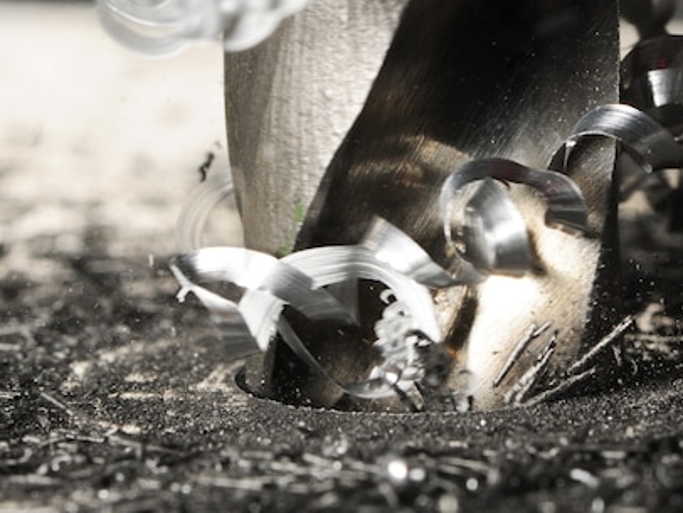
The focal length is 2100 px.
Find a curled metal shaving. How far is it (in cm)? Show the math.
Pixel: (320, 303)
Edges: (175, 276), (431, 310)
Size in pixels = √((431 - 175)² + (310 - 276)²) = 258 px
Actual size ≈ 1.3 cm
Distance = focal length × actual size / size in pixels = 2100 × 1.3 / 258 = 10.6 cm
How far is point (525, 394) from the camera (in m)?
0.105
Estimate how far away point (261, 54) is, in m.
0.108
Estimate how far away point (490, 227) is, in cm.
10.5
